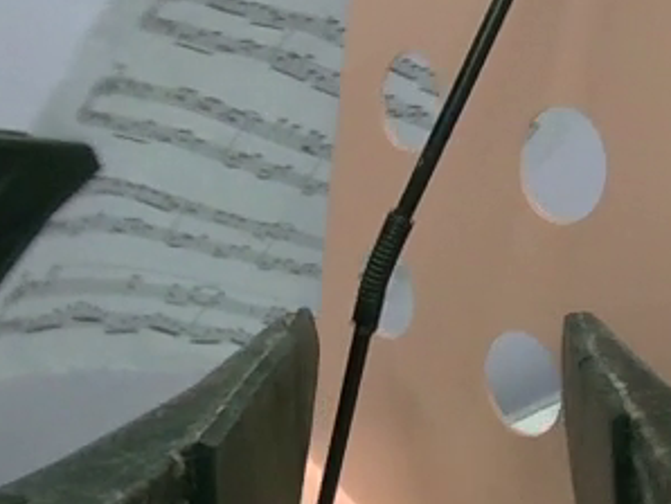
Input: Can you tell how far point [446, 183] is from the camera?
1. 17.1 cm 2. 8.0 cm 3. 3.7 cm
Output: 1.
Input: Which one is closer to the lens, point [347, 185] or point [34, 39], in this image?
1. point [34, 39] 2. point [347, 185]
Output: 2.
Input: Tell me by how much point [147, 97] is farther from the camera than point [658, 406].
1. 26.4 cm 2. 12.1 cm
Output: 1.
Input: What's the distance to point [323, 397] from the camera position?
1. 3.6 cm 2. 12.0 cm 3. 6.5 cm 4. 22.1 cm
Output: 4.
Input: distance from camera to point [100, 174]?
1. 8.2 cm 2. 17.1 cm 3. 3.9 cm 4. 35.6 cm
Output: 4.
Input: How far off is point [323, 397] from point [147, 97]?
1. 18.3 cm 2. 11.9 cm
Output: 1.
